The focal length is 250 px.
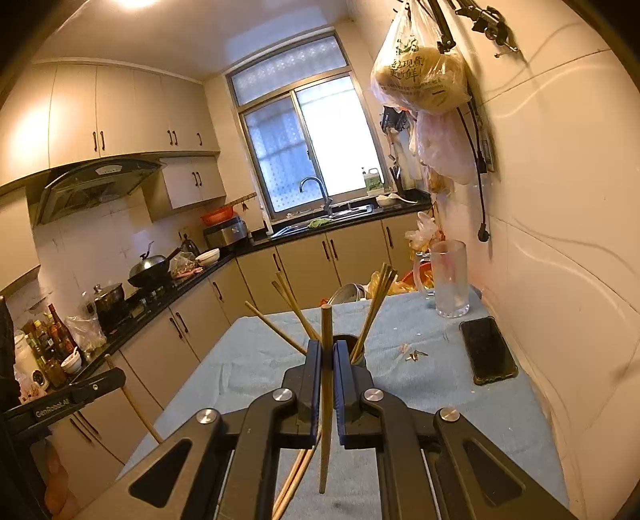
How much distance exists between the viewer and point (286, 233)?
1.760 metres

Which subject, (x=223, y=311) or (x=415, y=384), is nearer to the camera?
(x=415, y=384)

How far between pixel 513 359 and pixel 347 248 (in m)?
1.367

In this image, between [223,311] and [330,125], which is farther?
[330,125]

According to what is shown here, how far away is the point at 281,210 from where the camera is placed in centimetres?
234.0

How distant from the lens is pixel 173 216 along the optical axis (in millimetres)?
1843

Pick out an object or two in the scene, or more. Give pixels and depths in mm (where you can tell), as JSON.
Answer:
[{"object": "black phone", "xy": [487, 355], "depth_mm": 344}, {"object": "glass mug", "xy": [449, 280]}, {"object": "cup", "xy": [347, 339]}]

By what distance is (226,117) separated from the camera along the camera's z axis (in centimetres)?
189.9

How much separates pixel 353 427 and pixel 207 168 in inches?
96.93

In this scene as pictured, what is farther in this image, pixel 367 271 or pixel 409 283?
pixel 367 271

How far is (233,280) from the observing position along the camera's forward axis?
1782 millimetres

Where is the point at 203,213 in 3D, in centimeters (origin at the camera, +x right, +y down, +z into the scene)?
(-121.8, -69.9, 220.0)

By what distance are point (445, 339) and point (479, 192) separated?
47.9 cm

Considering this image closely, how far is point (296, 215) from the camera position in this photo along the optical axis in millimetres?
2232

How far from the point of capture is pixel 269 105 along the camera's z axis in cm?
188.5

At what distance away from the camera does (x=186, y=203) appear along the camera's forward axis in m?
1.682

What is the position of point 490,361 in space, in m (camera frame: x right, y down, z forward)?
(0.279, 0.133, 0.330)

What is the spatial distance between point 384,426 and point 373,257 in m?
1.591
